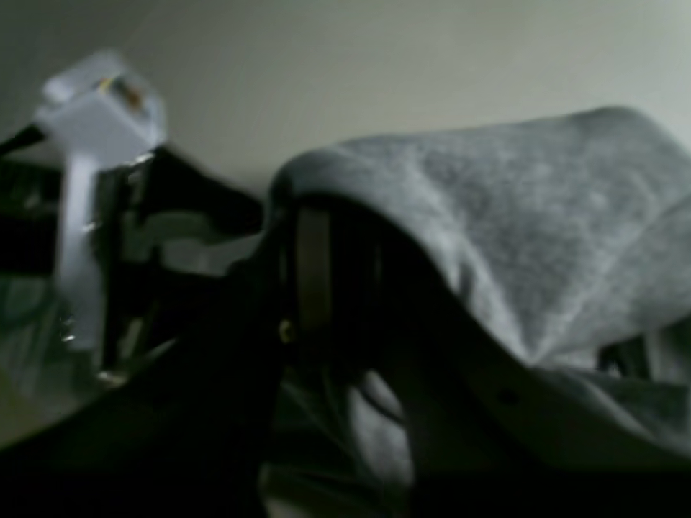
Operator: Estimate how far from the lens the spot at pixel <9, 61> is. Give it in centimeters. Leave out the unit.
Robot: 32.5
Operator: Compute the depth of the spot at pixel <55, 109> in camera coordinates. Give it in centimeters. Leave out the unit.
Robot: 13.2
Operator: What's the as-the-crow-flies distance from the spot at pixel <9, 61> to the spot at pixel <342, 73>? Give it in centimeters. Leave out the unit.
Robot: 28.6
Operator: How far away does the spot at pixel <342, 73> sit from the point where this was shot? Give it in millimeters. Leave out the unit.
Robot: 286
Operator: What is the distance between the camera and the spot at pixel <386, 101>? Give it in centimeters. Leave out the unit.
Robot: 27.8
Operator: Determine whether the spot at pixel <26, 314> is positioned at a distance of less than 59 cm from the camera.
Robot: Yes.
